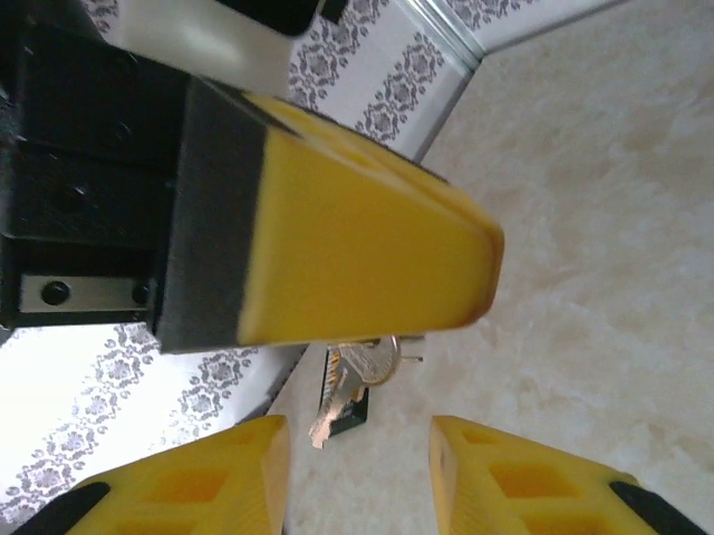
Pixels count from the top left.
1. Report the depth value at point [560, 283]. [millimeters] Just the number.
367
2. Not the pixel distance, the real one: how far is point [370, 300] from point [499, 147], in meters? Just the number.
0.530
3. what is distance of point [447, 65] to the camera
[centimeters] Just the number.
74.6
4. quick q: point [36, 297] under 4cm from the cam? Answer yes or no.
No.
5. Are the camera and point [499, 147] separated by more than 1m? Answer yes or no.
No.
